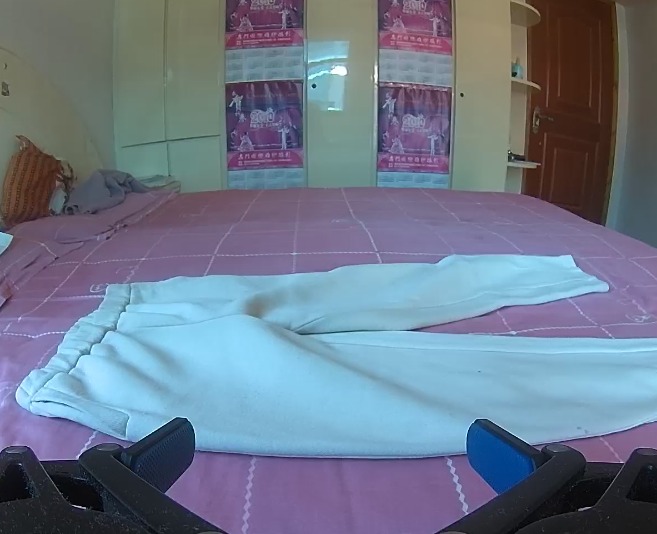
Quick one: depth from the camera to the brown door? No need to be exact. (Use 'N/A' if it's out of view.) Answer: 2.46 m
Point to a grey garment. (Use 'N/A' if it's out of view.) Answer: (105, 191)
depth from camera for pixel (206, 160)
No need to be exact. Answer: 2.03 m
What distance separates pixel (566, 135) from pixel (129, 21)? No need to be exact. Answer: 2.87 m
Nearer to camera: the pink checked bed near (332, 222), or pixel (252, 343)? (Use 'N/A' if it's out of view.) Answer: pixel (252, 343)
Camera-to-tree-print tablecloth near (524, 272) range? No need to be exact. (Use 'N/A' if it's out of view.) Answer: N/A
